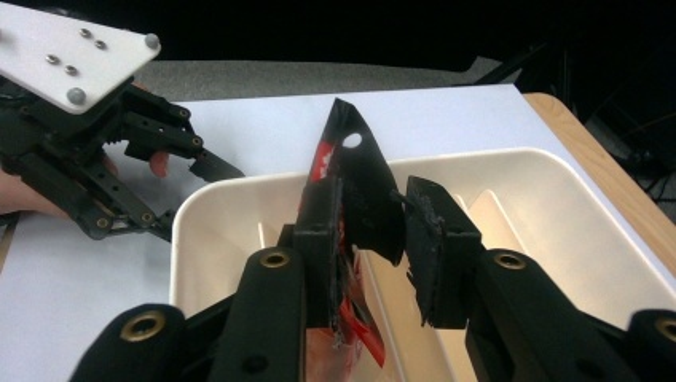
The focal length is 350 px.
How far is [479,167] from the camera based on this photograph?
221 millimetres

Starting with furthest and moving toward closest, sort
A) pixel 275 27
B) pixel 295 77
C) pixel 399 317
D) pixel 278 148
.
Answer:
pixel 295 77, pixel 275 27, pixel 278 148, pixel 399 317

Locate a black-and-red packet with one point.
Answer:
[351, 171]

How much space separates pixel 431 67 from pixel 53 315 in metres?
1.343

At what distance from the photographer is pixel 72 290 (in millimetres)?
225

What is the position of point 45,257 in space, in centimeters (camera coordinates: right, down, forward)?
(-20.0, 4.6, 23.6)

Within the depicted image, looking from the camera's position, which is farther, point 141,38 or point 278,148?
point 278,148

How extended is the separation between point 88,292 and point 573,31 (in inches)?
55.13

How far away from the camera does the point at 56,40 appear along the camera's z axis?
151mm

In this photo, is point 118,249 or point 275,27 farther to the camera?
point 275,27

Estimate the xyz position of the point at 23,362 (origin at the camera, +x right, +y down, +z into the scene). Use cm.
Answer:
(-18.1, 9.9, 19.9)

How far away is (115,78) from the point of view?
161 millimetres

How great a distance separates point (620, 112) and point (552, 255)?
3.996 ft

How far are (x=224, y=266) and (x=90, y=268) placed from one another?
3.82 inches

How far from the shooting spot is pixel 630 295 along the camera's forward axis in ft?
0.613

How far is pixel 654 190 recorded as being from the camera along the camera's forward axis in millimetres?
1209

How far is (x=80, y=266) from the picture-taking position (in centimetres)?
23.5

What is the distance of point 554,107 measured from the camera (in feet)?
1.438
